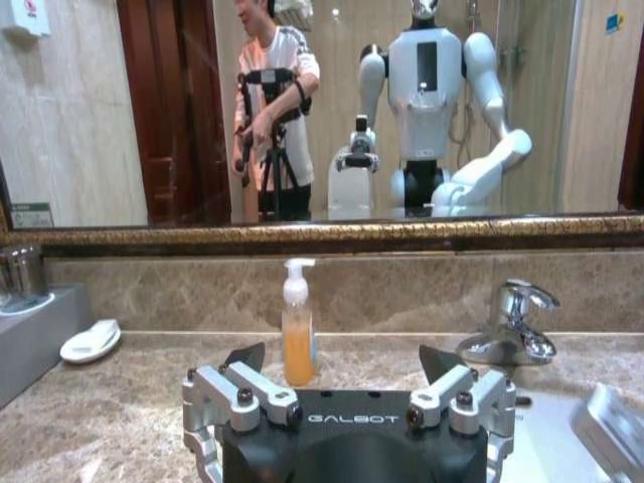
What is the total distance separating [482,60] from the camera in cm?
115.2

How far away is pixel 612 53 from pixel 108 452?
239.6 centimetres

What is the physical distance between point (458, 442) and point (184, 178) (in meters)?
1.98

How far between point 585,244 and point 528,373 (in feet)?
0.67

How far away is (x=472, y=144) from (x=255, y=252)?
8.022 ft

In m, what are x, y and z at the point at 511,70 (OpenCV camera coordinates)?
(1.419, -0.989, 2.458)

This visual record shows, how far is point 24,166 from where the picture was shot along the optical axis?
80.2 centimetres

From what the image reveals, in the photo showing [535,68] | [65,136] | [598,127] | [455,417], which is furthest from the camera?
[535,68]

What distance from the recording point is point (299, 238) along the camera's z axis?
1.987ft

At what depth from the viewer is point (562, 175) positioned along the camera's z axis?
6.759ft

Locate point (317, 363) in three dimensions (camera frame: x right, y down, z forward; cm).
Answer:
(-1.3, 15.3, 55.9)

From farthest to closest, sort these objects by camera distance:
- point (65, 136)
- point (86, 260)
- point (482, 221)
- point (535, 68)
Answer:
point (535, 68), point (65, 136), point (86, 260), point (482, 221)

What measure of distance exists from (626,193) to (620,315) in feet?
4.62

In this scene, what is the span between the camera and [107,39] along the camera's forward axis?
41.57 inches

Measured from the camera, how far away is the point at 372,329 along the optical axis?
0.62 m

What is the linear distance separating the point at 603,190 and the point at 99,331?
2289 mm

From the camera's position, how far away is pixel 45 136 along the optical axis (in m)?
0.85

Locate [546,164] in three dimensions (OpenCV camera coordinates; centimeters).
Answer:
(156.6, -42.3, 228.0)

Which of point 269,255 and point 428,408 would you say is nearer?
point 428,408

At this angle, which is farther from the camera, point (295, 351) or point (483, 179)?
point (483, 179)

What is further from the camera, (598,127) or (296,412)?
(598,127)

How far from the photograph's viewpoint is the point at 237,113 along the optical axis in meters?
1.54

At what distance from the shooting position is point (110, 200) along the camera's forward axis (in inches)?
41.72
